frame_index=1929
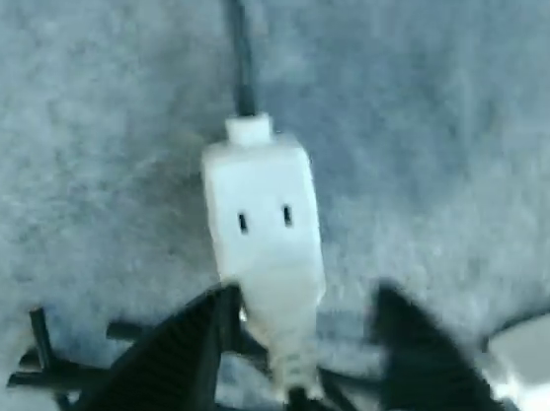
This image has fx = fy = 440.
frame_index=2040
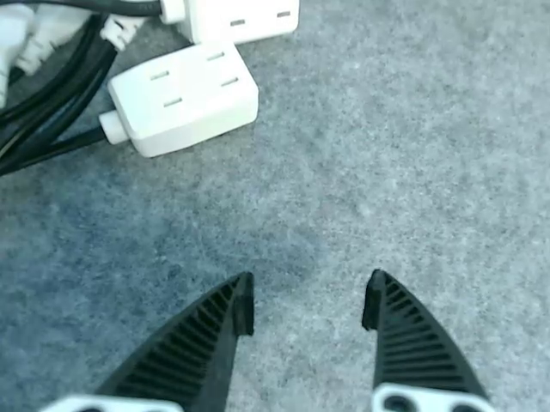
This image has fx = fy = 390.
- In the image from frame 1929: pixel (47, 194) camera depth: 0.126 m
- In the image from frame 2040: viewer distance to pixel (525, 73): 0.203 m
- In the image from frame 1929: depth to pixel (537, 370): 0.144 m
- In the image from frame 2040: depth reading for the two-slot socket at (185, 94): 0.139 m
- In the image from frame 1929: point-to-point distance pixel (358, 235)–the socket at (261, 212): 0.036 m
